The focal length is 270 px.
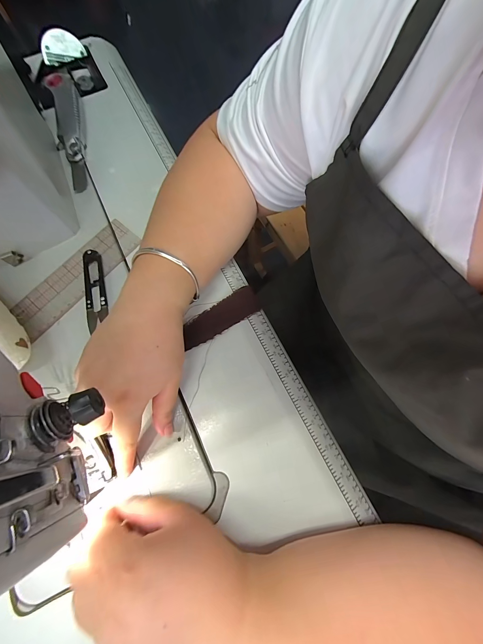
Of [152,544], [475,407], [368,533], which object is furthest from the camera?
[368,533]

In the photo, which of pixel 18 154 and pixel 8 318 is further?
pixel 8 318

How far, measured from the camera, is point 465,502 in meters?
0.318

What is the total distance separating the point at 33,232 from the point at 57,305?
0.083m

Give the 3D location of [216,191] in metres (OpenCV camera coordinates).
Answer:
(-0.025, -0.127, 0.265)

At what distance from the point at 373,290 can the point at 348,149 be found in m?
0.105

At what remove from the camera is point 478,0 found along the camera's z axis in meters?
0.133

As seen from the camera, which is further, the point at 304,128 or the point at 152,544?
the point at 304,128

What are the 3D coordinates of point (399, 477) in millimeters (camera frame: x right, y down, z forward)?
(202, 199, 348)

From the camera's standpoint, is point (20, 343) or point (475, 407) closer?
point (475, 407)

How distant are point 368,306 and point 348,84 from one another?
152 mm

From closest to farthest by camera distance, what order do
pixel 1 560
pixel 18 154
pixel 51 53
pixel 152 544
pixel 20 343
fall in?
pixel 1 560 < pixel 152 544 < pixel 18 154 < pixel 20 343 < pixel 51 53

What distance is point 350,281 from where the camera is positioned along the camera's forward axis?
0.224 meters

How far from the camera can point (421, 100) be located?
0.532 ft

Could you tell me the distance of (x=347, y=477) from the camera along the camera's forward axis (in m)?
0.254

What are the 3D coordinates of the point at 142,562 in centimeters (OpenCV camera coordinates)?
(-6.2, 15.1, 17.1)

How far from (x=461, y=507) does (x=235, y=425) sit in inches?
11.46

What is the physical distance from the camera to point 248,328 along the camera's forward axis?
289 millimetres

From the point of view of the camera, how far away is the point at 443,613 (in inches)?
6.34

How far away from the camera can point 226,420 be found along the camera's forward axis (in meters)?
0.259

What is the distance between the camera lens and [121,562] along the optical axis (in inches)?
6.71

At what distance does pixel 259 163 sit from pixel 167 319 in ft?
0.576

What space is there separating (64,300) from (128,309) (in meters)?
0.133
